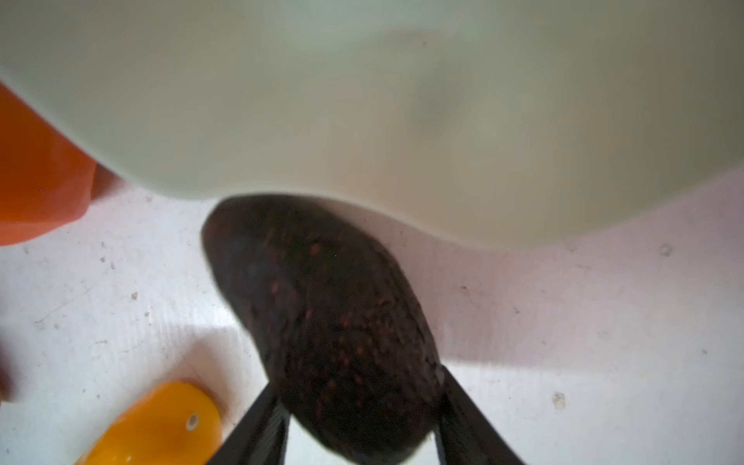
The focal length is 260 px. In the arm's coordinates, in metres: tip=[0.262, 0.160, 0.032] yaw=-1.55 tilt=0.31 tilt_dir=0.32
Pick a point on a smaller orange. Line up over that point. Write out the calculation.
Smaller orange: pixel (166, 430)
Going straight down, the gripper lands at: (359, 344)
Gap right in the image: about -0.070 m
Gap up in the image: about -0.020 m
Image right, in the arm's axes = (cos(yaw), sin(yaw)) = (cos(-1.55), sin(-1.55)) = (0.021, -1.000)
Image up, in the arm's axes = (-sin(yaw), cos(yaw)) = (1.000, 0.021)
Move = gap right * image right + gap up * image up = -0.070 * (0.021, -1.000) + (-0.020) * (1.000, 0.021) = (-0.021, 0.070) m
New position = tip + move = (0.262, 0.160) + (-0.021, 0.070) = (0.241, 0.230) m
Length of the move = sqrt((-0.021)^2 + 0.070^2) = 0.073 m
Lined up to begin with (within 0.02 m)? 0.073 >= 0.02, so no
